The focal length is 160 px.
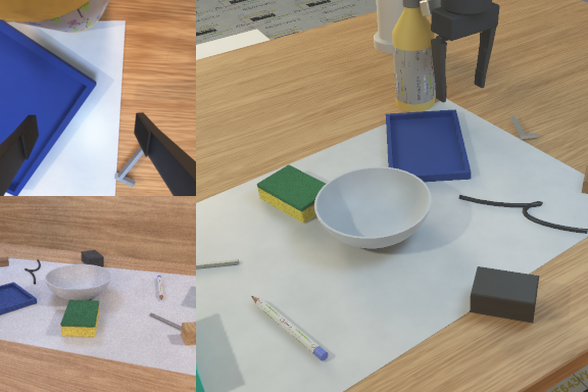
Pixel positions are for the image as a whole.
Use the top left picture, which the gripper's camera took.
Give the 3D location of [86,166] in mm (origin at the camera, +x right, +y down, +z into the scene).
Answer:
(-14, 88, 207)

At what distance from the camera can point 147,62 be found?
164 mm

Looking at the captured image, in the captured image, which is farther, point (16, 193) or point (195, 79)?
point (16, 193)

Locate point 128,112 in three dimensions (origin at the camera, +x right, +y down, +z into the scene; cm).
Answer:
(3.4, 1.6, 18.3)

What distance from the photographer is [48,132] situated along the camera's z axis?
184 mm

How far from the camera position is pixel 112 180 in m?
0.216

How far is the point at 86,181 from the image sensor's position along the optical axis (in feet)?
0.708

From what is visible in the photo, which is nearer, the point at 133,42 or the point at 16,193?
the point at 133,42

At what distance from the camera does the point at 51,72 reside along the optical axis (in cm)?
16.0

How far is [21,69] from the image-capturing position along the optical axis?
0.517ft

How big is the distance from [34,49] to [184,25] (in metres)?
0.140

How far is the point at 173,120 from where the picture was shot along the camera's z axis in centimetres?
18.9

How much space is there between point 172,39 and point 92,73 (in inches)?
3.28

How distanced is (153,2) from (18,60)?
0.447 feet

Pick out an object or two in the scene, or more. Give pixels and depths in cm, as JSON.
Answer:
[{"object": "tray", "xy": [13, 94], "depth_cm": 16.7}, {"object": "hex key", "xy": [127, 167], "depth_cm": 19.9}]

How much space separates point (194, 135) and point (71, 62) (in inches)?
6.54

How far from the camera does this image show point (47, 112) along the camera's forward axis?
6.90 inches
